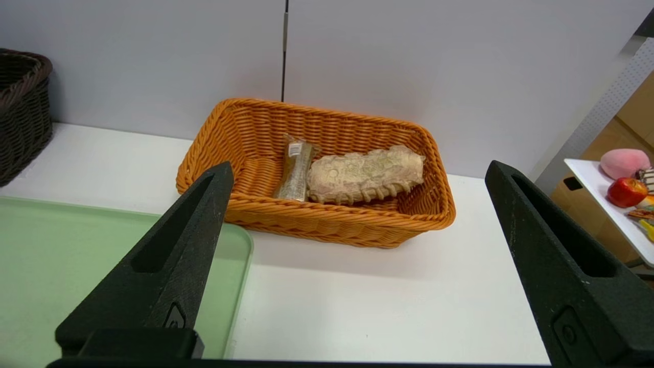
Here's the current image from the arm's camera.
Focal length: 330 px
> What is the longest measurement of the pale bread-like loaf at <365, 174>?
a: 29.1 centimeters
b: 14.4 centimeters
b
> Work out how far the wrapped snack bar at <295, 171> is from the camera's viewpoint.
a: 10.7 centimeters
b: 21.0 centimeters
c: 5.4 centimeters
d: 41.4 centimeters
d
